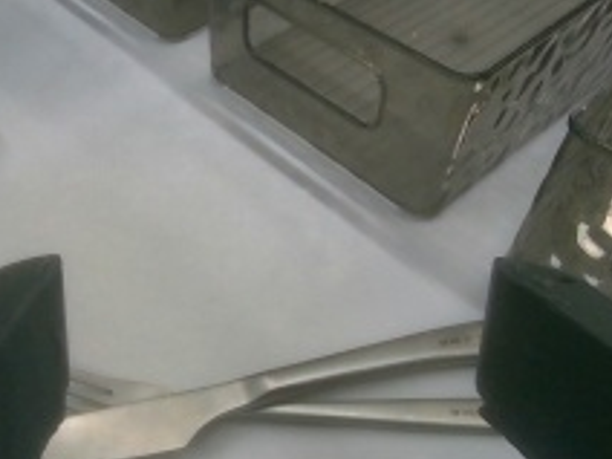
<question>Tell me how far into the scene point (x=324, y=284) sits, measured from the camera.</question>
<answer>26.2cm</answer>
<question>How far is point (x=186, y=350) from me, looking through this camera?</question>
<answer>23.6cm</answer>
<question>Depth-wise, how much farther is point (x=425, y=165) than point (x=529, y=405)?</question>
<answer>18.0cm</answer>
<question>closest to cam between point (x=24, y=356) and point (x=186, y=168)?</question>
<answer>point (x=24, y=356)</answer>
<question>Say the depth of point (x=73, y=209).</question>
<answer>27.8cm</answer>
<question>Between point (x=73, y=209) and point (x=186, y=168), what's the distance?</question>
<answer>5.7cm</answer>
